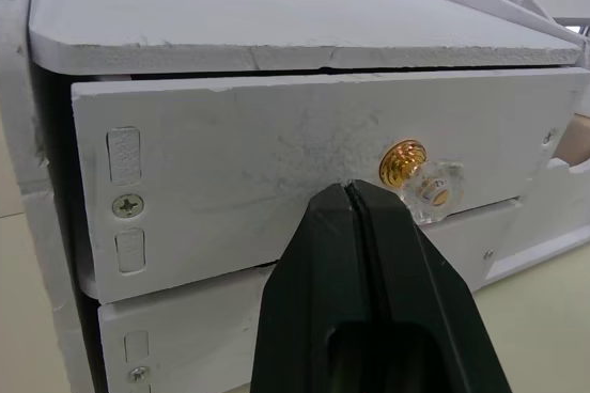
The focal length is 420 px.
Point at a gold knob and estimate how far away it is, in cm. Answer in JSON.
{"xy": [406, 155], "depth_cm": 10.4}
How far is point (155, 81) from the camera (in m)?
0.071
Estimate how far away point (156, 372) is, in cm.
10.7
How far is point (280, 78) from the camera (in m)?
0.081
